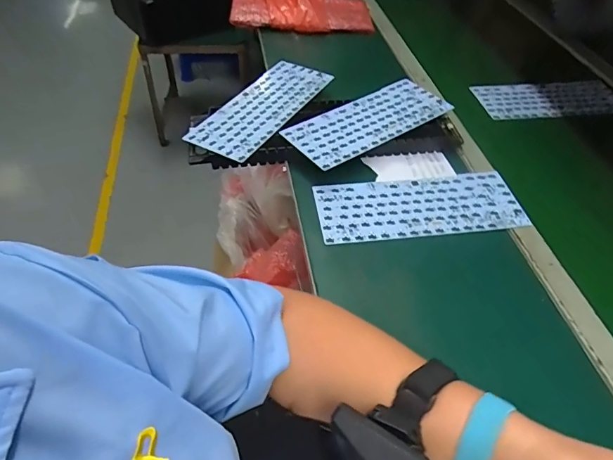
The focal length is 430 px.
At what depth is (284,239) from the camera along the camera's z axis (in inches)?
43.57

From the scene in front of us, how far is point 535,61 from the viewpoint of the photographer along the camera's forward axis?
57.66 inches

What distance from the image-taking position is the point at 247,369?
32.2cm

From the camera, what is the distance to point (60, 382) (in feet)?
0.634

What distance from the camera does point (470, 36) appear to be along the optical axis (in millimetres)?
1443

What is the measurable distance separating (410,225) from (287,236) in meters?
0.527

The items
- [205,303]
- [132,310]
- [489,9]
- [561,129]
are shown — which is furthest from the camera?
[489,9]

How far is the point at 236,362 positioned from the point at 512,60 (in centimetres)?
157.0

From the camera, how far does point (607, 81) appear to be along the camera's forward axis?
3.042ft

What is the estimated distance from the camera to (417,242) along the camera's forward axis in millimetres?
607

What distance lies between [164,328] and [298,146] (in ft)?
1.575

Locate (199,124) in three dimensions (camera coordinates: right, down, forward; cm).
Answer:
(-18.0, -17.8, 71.6)

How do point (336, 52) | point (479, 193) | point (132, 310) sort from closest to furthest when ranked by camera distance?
point (132, 310)
point (479, 193)
point (336, 52)

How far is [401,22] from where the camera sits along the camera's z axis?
1.458 metres

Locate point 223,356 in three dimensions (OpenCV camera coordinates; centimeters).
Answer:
(-5.8, 8.9, 29.9)

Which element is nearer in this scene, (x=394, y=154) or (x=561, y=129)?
(x=394, y=154)

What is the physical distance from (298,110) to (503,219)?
1.286 ft

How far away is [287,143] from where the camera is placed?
70.7 cm

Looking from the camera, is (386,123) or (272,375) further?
(386,123)

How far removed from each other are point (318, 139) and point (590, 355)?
18.69 inches

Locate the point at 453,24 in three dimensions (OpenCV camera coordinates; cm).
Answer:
(48.7, -68.1, 141.5)

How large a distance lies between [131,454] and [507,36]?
163.1 cm

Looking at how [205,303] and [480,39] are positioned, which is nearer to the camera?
[205,303]
